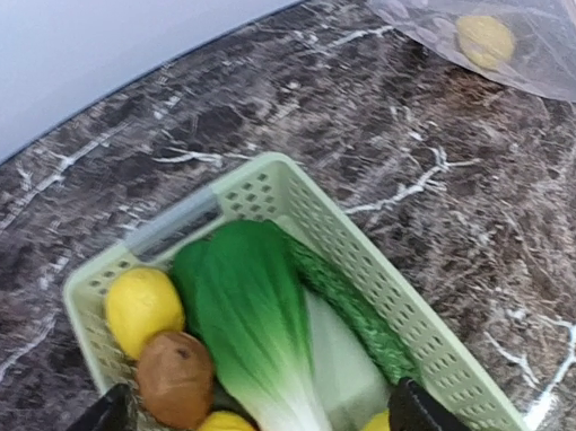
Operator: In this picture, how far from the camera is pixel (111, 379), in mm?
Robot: Maybe 237mm.
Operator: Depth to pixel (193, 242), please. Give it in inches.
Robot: Somewhere near 12in.
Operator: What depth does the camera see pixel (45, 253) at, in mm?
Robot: It's about 374mm away.
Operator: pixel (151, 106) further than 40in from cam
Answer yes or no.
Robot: no
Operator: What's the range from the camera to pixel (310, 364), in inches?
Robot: I'd estimate 10in.
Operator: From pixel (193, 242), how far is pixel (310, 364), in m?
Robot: About 0.13m apart.
